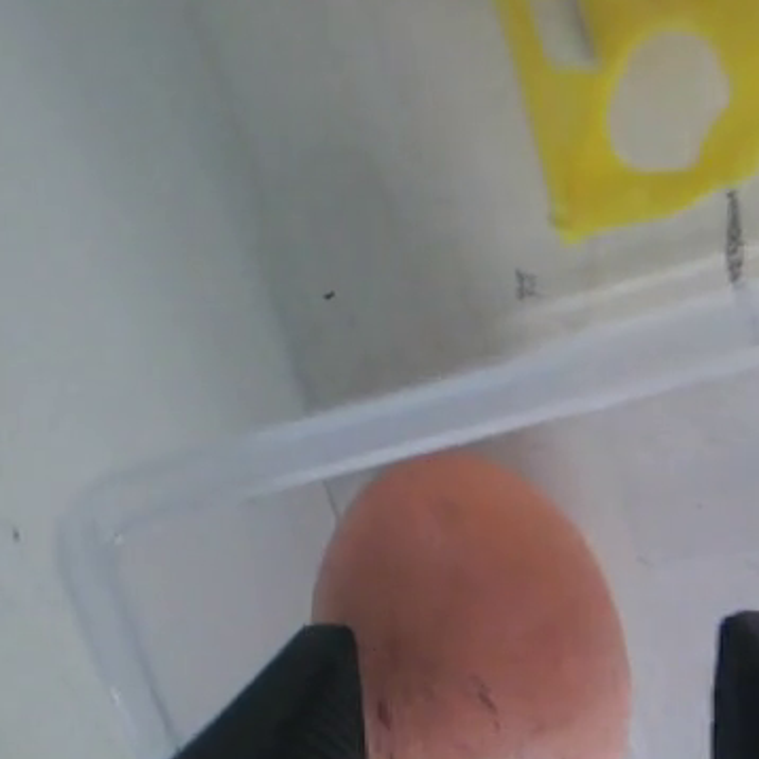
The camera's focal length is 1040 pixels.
**Report the horizontal and vertical correction that brings the gripper in line with the yellow tray near 569,174. (Unit: metres) Count right and down as positive.**
(0.005, -0.054)

**Robot self-check: advance 0.09 metres in gripper direction; still short of the yellow tray near 569,174?**
no

